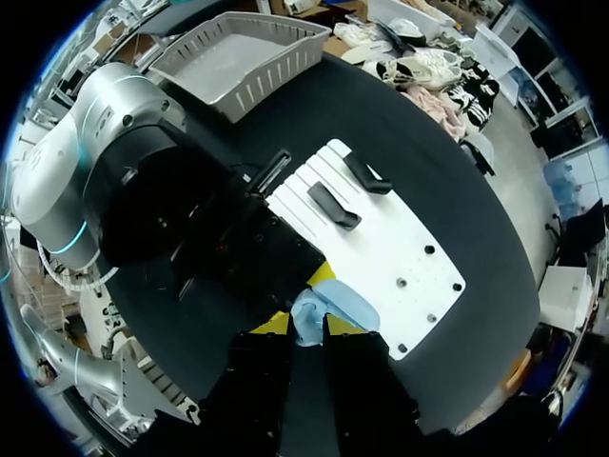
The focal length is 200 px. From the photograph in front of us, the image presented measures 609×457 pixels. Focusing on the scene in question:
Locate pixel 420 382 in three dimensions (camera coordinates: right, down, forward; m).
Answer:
(0.190, 0.245, 0.239)

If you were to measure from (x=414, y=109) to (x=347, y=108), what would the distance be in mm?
122

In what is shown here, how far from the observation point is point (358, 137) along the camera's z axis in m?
0.259

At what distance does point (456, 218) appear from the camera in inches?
9.73

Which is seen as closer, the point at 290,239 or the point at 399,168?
the point at 290,239

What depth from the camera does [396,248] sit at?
24.3cm

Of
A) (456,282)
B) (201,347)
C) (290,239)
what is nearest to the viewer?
(290,239)

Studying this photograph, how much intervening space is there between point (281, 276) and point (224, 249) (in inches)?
1.60

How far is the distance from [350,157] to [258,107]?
0.600 ft

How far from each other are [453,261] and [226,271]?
298 millimetres

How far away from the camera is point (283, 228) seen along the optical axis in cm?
12.2

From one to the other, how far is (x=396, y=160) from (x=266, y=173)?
21.7 centimetres

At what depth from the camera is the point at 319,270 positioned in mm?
122

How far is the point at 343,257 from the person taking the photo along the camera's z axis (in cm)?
24.6

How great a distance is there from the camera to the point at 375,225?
0.246 meters

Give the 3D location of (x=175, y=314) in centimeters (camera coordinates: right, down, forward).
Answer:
(-22.0, 12.5, 26.1)

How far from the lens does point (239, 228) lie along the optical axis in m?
0.120

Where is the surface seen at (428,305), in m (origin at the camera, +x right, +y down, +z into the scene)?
(0.170, 0.094, 0.238)

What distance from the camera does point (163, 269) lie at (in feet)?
0.870

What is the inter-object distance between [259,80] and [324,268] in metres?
0.279

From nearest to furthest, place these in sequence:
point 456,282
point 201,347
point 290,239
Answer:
1. point 290,239
2. point 456,282
3. point 201,347

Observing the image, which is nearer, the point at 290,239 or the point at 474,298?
the point at 290,239

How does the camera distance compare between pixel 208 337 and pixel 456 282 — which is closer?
pixel 456 282
